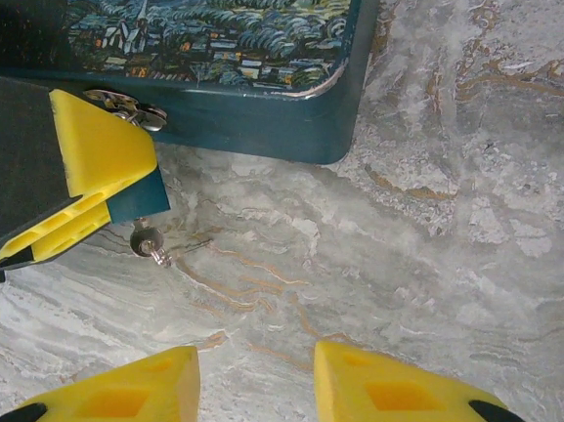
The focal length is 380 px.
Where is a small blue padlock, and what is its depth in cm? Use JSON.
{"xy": [141, 194], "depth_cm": 14.5}
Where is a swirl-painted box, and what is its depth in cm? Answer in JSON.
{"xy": [232, 42], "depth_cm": 12.1}
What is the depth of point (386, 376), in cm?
7.2
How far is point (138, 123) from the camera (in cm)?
15.1
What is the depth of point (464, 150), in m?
0.165
